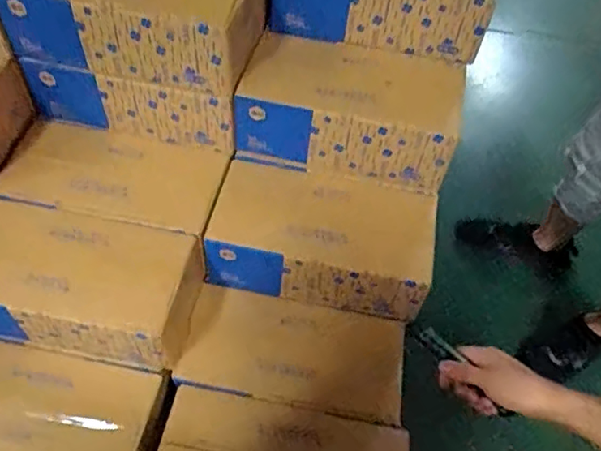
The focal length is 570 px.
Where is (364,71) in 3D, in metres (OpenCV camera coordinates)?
(0.094, -0.226, 0.835)

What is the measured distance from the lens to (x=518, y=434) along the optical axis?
2.590 ft

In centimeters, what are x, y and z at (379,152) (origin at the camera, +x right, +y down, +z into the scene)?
(11.7, -10.9, 84.2)

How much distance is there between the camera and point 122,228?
82.2 centimetres

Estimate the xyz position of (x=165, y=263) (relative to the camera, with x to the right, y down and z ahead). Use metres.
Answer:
(-0.189, 0.053, 0.792)

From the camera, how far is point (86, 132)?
90.4 cm

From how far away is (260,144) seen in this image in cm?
86.7

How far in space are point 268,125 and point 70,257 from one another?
33.7cm

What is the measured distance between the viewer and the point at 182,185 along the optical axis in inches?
35.87

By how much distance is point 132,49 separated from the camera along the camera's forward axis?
0.775 m

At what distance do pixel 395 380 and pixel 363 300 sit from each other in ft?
0.394

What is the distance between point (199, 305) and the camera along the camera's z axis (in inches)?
33.95

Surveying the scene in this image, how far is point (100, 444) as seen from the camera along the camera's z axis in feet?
2.490

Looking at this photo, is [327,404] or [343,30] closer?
[327,404]

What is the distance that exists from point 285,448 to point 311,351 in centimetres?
13.4

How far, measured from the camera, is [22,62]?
2.665 feet

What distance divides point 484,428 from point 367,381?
0.186 metres

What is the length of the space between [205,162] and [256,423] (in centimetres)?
39.9

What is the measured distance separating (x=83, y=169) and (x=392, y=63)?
1.641 ft

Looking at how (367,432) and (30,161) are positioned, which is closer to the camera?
(367,432)
